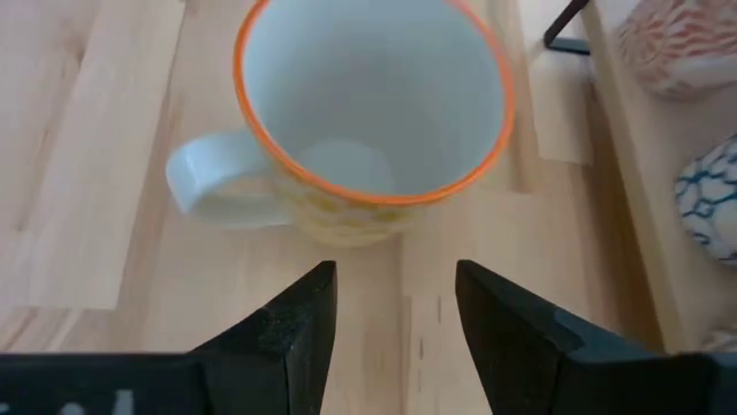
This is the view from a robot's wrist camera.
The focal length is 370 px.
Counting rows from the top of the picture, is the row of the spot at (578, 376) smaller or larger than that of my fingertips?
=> larger
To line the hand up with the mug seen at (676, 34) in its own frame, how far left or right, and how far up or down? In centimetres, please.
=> 14.4 to the right, then 7.3 up
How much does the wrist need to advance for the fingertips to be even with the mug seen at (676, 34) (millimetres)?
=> 107
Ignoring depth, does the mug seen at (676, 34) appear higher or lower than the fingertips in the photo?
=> higher
